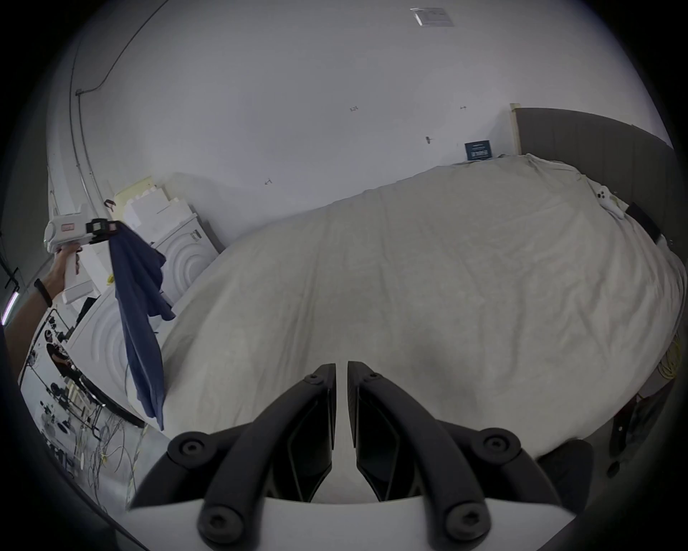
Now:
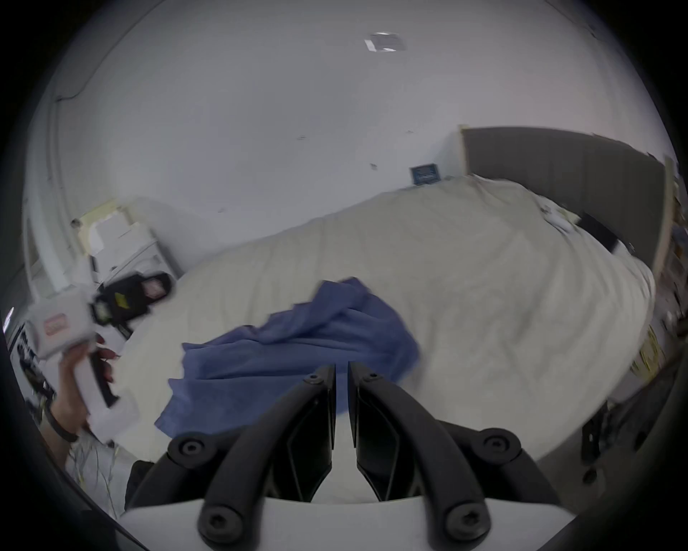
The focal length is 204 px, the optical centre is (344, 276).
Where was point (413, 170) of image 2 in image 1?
[467, 146]
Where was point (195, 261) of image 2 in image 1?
[237, 235]
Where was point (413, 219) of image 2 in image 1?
[478, 192]
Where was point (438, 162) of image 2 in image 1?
[491, 139]
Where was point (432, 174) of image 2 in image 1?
[485, 151]
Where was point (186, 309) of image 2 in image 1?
[236, 279]
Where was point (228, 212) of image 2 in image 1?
[275, 183]
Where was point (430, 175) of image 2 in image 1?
[484, 152]
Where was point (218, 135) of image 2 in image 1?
[262, 107]
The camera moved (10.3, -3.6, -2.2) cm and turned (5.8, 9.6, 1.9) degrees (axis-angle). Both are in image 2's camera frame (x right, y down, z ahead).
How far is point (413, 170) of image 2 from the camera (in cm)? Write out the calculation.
Same point in image 1: (467, 146)
Lens distortion: too large to triangulate
Depth by eye ≈ 109.2 cm
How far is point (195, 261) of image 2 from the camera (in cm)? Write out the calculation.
Same point in image 1: (237, 235)
Lens distortion: too large to triangulate
Depth by eye ≈ 129.0 cm
